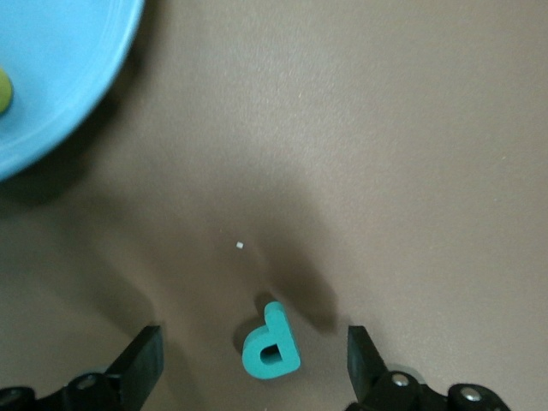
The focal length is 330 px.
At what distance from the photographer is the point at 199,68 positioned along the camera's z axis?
0.141 meters

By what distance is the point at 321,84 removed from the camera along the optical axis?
5.71 inches

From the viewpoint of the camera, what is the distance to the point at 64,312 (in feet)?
0.495

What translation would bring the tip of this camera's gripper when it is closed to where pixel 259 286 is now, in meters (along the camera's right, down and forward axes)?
(0.002, -0.026, -0.010)

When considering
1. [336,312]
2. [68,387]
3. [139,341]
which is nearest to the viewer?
[68,387]

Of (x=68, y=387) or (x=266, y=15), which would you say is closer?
(x=68, y=387)

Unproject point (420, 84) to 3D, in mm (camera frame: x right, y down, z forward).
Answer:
(64, -56, 147)

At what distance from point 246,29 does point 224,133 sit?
45 millimetres

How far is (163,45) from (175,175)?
54 millimetres

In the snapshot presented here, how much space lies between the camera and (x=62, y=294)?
0.150 m

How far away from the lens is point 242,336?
0.514 feet

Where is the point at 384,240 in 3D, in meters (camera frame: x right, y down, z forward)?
(0.050, 0.014, 0.155)

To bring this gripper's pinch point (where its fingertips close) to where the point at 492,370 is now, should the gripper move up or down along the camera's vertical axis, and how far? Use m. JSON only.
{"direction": "down", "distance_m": 0.019}

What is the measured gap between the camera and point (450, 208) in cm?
15.4

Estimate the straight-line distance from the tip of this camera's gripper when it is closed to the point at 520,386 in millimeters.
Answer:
136

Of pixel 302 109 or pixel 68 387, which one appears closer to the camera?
pixel 68 387

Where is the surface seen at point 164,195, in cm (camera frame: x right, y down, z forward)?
(-4.9, -0.6, 14.7)

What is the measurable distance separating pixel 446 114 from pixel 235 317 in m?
0.134

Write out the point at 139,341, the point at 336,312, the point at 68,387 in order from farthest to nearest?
the point at 336,312, the point at 139,341, the point at 68,387

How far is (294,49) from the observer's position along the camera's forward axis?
0.468ft

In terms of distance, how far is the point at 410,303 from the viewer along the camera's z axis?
0.159 meters

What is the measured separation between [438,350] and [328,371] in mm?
56

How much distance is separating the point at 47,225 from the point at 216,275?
0.254 feet

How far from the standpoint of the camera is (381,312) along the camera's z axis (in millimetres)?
159

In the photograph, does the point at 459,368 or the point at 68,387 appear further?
the point at 459,368

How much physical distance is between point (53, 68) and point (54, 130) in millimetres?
32

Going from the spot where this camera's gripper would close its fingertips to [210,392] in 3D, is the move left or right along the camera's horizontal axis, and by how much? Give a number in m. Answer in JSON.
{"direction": "left", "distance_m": 0.022}
